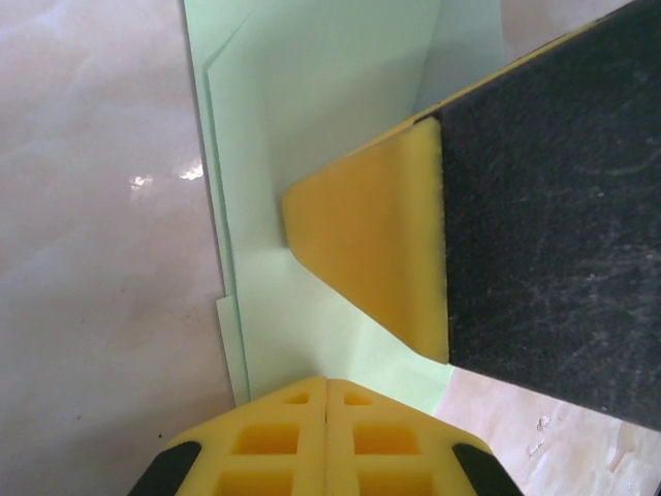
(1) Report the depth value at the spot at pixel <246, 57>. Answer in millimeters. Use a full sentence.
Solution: The distance between the lens and the spot at pixel <246, 57> is 77mm.
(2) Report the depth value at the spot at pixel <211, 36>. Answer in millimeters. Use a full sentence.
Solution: The distance between the lens and the spot at pixel <211, 36> is 73mm.
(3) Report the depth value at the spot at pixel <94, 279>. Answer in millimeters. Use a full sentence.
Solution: The distance between the lens and the spot at pixel <94, 279> is 67mm.
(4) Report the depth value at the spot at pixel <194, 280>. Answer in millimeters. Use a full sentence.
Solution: The distance between the lens and the spot at pixel <194, 280> is 76mm.
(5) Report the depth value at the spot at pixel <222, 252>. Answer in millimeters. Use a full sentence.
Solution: The distance between the lens and the spot at pixel <222, 252> is 78mm.
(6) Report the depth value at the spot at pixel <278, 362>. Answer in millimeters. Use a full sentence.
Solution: The distance between the lens and the spot at pixel <278, 362> is 88mm.
